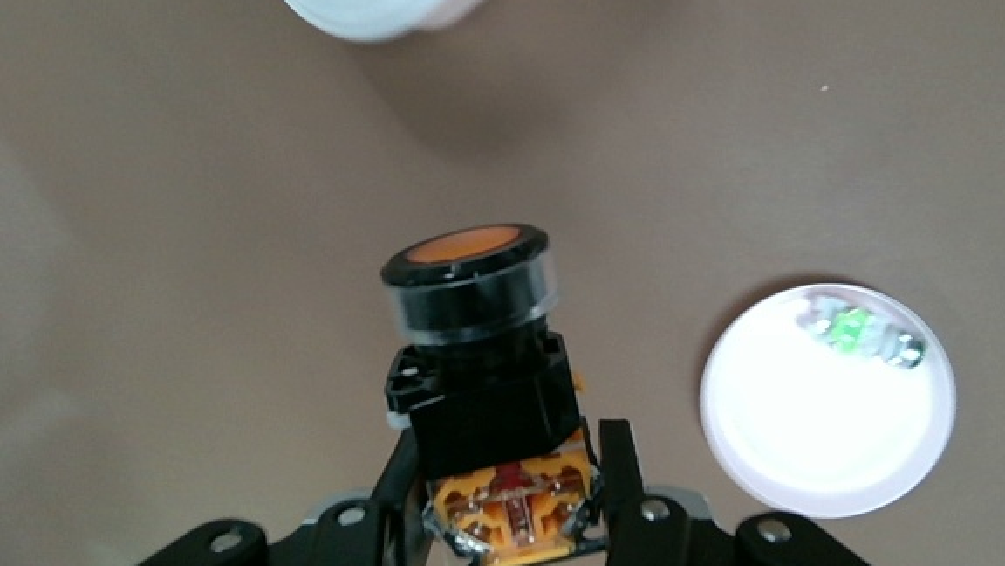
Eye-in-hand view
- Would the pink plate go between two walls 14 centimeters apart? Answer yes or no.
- No
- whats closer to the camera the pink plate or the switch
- That would be the switch.
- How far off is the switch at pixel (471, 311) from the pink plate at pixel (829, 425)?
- Around 48.7 centimeters, point to point.
